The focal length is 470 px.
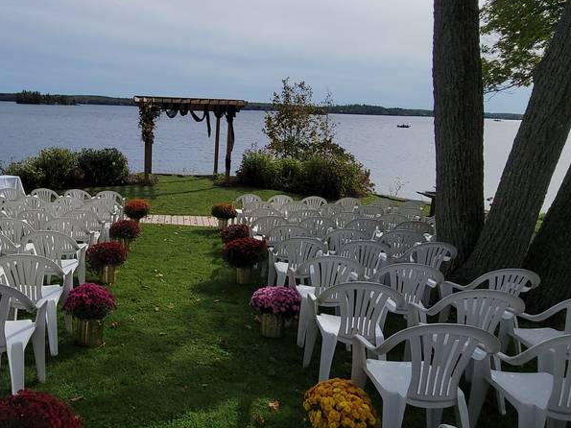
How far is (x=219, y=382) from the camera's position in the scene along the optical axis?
3911 mm

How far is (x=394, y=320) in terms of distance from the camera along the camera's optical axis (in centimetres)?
569

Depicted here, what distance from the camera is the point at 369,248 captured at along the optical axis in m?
5.30

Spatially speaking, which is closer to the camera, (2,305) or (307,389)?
(2,305)

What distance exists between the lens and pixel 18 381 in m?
3.28

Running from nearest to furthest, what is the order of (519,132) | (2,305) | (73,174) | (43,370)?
1. (2,305)
2. (43,370)
3. (519,132)
4. (73,174)

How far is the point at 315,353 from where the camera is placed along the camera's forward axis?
4.59m

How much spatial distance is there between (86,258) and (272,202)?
361 cm

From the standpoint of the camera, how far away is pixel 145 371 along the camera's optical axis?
397cm

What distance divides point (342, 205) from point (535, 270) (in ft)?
14.4

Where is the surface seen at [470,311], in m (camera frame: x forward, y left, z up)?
(3.54, -1.36, -0.71)

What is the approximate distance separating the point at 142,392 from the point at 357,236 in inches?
127

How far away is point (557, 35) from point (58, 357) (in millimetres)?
5580

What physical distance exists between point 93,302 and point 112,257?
1.61m

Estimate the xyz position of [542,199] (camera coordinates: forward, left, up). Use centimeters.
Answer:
(500, -269, 16)

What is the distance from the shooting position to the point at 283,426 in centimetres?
338

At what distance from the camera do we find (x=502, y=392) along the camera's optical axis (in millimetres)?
3066

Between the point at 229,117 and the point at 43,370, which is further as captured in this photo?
the point at 229,117

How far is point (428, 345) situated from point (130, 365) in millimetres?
2558

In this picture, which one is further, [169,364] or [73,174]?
[73,174]

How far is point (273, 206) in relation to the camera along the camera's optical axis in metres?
8.26

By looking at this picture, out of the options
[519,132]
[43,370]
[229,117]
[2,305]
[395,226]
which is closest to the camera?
[2,305]

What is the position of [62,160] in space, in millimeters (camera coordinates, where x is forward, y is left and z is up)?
(14160, 6792, 1635)
